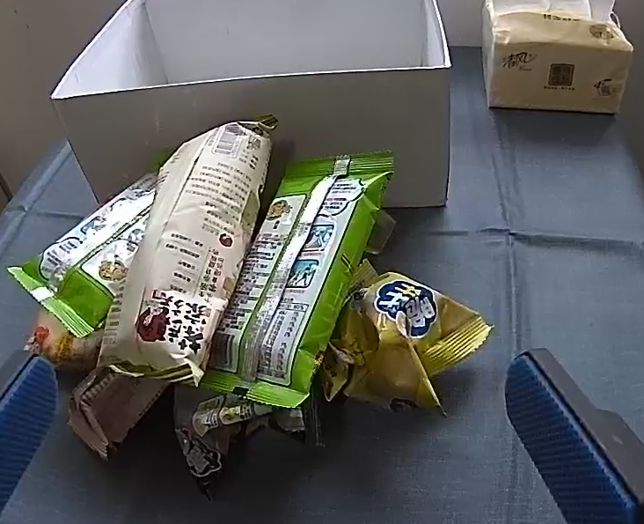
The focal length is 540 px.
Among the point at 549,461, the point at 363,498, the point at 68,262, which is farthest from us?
the point at 68,262

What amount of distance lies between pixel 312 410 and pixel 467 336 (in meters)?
0.10

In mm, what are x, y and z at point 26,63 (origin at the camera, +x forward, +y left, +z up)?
(682, 439, 288)

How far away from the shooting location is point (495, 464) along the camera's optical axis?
0.900ft

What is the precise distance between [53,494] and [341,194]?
249 mm

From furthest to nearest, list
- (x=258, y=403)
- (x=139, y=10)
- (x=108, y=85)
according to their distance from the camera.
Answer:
(x=139, y=10) → (x=108, y=85) → (x=258, y=403)

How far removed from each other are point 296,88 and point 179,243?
132 millimetres

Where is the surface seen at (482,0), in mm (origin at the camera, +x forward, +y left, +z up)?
(519, -180, 276)

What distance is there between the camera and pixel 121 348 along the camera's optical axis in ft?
0.82

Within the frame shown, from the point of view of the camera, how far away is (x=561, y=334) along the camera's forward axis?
1.050 ft

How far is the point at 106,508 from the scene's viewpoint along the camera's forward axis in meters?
0.27

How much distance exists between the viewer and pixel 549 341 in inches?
12.53

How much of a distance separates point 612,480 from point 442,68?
0.943ft

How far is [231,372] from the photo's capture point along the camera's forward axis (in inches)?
10.45

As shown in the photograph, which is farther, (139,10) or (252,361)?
(139,10)

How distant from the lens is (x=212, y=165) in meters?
0.30

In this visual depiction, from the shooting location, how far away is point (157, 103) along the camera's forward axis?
1.131 ft

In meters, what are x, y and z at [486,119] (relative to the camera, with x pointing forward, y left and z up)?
(0.467, -0.152, 0.127)

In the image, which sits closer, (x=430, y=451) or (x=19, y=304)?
(x=430, y=451)

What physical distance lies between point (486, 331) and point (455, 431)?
2.35 inches

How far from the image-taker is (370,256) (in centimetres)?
37.9

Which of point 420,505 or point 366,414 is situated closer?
point 420,505

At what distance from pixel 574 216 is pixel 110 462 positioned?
363 millimetres
